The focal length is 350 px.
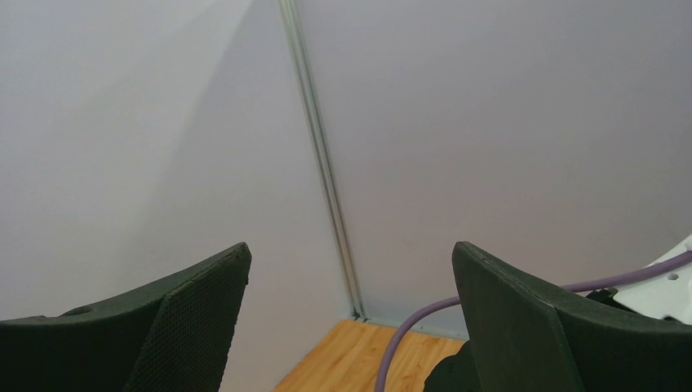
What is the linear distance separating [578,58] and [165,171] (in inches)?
28.73

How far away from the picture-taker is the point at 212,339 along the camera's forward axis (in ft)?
0.36

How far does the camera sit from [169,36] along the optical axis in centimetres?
61.6

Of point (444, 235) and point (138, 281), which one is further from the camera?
point (444, 235)

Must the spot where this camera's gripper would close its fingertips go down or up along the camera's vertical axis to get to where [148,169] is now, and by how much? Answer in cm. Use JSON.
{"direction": "up", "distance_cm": 6.9}

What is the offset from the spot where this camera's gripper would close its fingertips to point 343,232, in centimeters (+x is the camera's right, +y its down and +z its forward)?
(-2.4, 7.1, 81.8)

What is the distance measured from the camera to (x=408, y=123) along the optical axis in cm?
78.3

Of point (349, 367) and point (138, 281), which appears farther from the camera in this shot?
point (349, 367)

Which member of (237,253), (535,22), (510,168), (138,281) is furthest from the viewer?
(510,168)

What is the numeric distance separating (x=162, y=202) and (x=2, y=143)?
21.1 centimetres

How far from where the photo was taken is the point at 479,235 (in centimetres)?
77.4

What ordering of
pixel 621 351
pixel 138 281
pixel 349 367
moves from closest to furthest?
pixel 621 351
pixel 138 281
pixel 349 367

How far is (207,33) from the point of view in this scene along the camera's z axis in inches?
26.66

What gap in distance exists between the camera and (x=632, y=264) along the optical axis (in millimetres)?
636

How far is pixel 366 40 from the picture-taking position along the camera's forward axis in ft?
2.55

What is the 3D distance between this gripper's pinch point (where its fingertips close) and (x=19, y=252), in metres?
0.52

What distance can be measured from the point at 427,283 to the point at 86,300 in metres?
0.69

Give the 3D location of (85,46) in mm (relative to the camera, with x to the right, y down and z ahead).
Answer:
(-395, -226, 515)

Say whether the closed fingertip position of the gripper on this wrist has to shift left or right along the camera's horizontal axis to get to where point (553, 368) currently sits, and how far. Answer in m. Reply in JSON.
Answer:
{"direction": "right", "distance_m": 0.044}

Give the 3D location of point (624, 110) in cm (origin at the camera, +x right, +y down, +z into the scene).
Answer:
(45.1, -14.7, 57.6)

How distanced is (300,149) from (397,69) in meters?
0.30

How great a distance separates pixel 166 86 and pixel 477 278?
651 millimetres

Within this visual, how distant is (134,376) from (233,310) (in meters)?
0.06

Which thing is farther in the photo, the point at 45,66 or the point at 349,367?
the point at 349,367

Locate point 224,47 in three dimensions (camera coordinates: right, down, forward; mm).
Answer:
(-258, -307, 708)

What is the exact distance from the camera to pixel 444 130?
74.5cm

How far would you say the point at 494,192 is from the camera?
72.9 cm
